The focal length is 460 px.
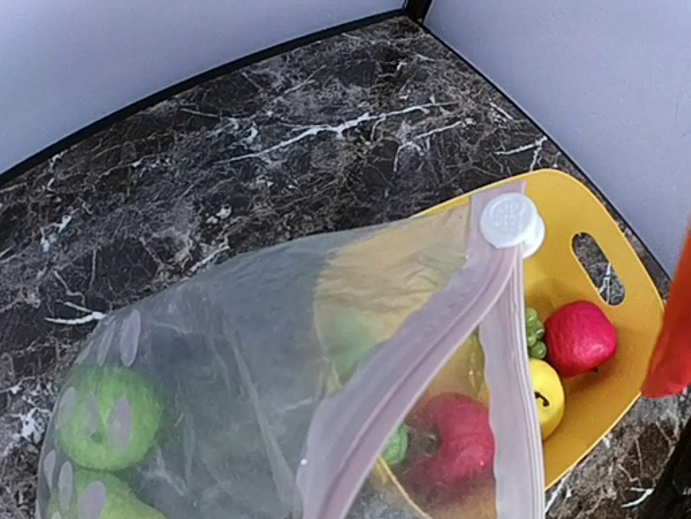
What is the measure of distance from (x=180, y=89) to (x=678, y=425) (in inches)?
28.93

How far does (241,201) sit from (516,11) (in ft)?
1.69

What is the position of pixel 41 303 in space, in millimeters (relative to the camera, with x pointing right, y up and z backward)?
(-268, -36, -344)

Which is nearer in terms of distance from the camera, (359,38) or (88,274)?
(88,274)

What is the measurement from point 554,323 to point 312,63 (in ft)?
1.38

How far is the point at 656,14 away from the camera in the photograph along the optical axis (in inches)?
17.67

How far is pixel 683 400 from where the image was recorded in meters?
0.47

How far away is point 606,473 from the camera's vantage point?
39.9 cm

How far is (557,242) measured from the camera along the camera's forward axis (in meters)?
0.45

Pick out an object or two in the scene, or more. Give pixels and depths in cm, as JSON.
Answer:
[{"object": "pink zipper strip", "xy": [406, 375], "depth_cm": 8.9}]

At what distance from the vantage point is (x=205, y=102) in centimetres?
49.0

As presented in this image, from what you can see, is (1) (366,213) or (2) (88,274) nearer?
(2) (88,274)

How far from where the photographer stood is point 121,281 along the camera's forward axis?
1.226ft

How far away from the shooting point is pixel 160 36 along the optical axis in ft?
1.45

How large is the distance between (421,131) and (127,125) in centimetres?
34.4

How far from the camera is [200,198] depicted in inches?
16.98

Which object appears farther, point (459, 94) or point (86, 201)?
point (459, 94)

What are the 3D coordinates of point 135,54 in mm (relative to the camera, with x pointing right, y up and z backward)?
(-224, 228, -434)
